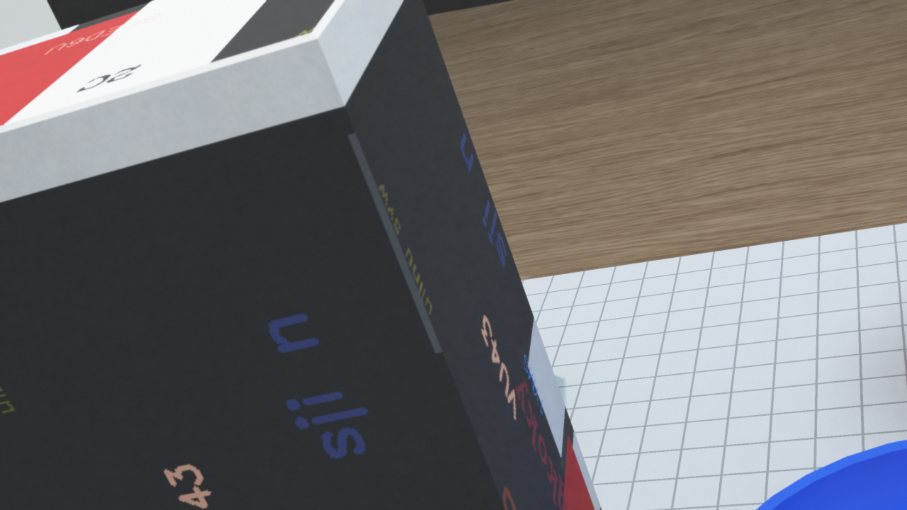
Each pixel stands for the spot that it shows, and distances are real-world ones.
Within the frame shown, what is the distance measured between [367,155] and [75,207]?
0.047 metres

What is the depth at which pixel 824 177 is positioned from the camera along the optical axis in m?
2.204

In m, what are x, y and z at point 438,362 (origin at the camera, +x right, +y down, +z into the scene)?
(-0.002, 0.017, 0.186)

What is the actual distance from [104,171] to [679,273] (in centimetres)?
26.2

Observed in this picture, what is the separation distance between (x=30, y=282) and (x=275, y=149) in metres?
0.050

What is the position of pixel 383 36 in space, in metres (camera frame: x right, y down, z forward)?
(-0.012, -0.036, 0.193)

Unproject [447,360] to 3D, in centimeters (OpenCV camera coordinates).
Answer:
(-0.1, 1.7, 18.6)

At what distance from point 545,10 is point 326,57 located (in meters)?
3.723

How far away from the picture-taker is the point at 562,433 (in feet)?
0.840

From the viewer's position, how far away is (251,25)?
179mm

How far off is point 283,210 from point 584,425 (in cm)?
18.9

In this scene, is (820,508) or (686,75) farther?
(686,75)

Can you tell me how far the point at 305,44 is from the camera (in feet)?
0.533

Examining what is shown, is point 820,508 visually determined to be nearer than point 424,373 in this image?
No

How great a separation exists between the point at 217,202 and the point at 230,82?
0.78 inches

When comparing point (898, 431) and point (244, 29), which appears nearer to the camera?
point (244, 29)

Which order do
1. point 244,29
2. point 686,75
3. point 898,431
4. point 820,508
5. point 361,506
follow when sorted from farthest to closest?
point 686,75 → point 898,431 → point 820,508 → point 361,506 → point 244,29

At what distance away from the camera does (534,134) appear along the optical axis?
2.882 metres

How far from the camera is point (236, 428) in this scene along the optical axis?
0.648 ft

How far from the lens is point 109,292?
0.614ft

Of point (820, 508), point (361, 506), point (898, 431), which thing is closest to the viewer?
point (361, 506)

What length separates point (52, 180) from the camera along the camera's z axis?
0.178 m

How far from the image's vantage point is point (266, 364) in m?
0.190
